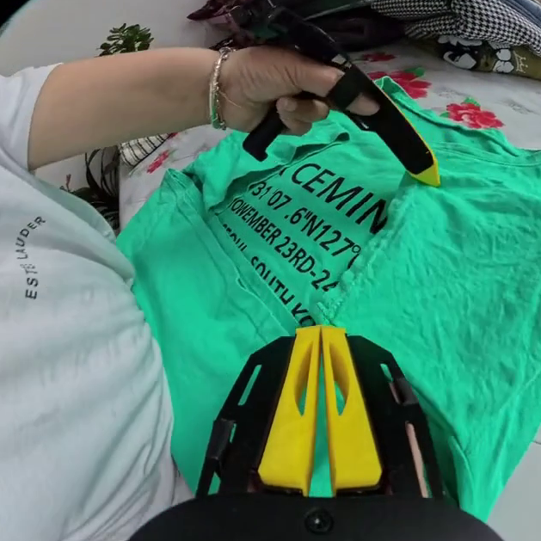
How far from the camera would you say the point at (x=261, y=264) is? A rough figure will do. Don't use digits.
Twenty-four centimetres.

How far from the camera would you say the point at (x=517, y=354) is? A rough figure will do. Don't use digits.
Ten centimetres.

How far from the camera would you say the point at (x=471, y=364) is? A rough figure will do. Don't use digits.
Twelve centimetres.

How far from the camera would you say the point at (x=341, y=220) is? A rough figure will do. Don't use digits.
Twenty-two centimetres.

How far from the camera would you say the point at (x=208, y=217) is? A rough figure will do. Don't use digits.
Thirty-two centimetres.

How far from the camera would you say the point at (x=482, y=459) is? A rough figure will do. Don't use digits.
Eight centimetres.

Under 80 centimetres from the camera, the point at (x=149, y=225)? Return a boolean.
True

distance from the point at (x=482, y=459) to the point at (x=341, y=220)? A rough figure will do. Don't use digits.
Twenty-three centimetres.

